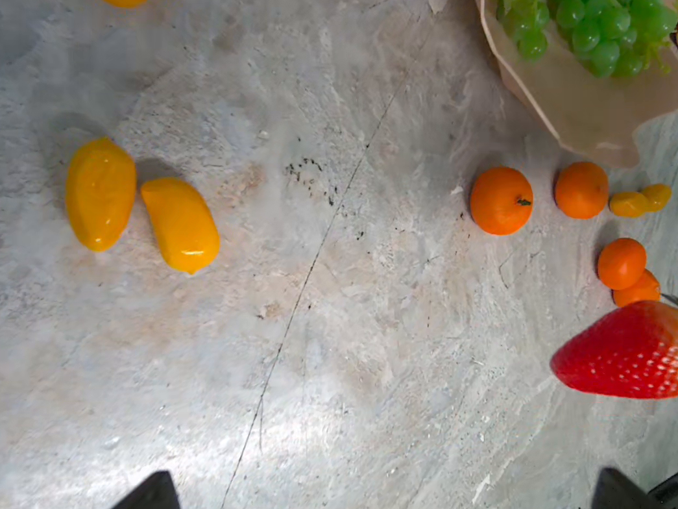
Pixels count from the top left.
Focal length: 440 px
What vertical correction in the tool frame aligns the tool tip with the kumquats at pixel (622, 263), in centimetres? The gripper's vertical error to the kumquats at pixel (622, 263), expressed in its own frame, is 9.6 centimetres down.
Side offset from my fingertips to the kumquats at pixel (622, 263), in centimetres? Approximately 20.5 centimetres to the right.
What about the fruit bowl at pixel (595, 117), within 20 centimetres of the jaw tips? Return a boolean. False
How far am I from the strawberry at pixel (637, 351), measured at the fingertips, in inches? roughly 5.0 inches
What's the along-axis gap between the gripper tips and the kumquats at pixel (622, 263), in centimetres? Estimated 26.1 centimetres.
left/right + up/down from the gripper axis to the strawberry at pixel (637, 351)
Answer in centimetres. You'd move 10.0 centimetres to the right and 2.5 centimetres down.
